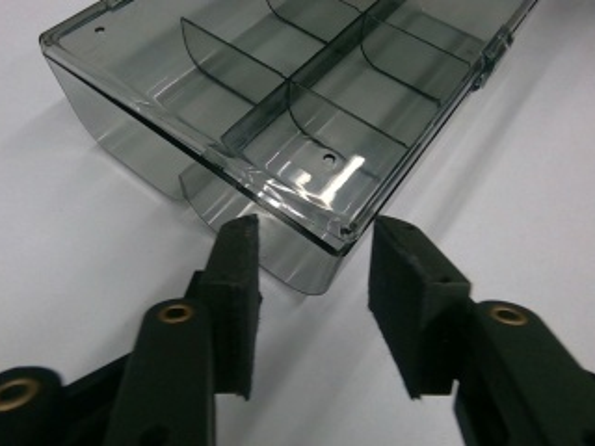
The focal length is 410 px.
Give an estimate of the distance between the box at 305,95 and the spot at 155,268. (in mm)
101 mm
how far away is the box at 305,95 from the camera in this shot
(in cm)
18.5 cm
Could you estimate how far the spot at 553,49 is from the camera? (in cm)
23.2 cm
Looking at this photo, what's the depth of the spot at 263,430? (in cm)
12.6 cm
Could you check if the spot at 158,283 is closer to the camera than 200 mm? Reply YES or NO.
YES
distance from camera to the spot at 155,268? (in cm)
14.8 cm
